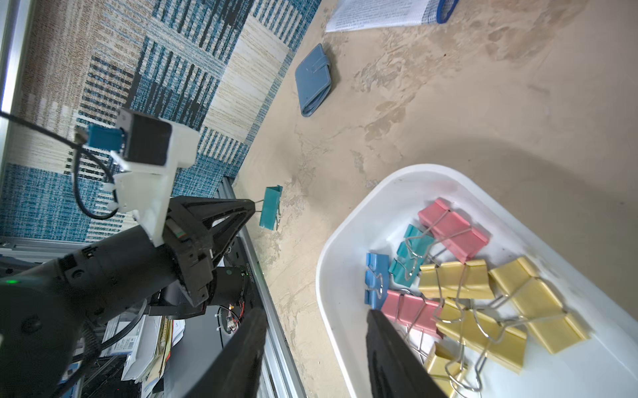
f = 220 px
1. With equal real widths, which would appear narrower in the image: the teal binder clip located at (269, 220) or the yellow clip located at (559, 333)?
the teal binder clip
2. If you stood in front of the camera looking at it, would the yellow clip located at (559, 333) be on your right?
no
3. Of the yellow clip located at (559, 333) and the pink clip located at (448, 224), how many sit further left in the photo than the pink clip located at (448, 224): one or none?
none
4. Which has fewer pixel columns between it and the image's right edge: the teal binder clip located at (269, 220) or the pink clip located at (448, 224)?
the pink clip
5. Is it correct to say that the teal binder clip located at (269, 220) sits farther from the camera than the yellow clip located at (559, 333)?
yes
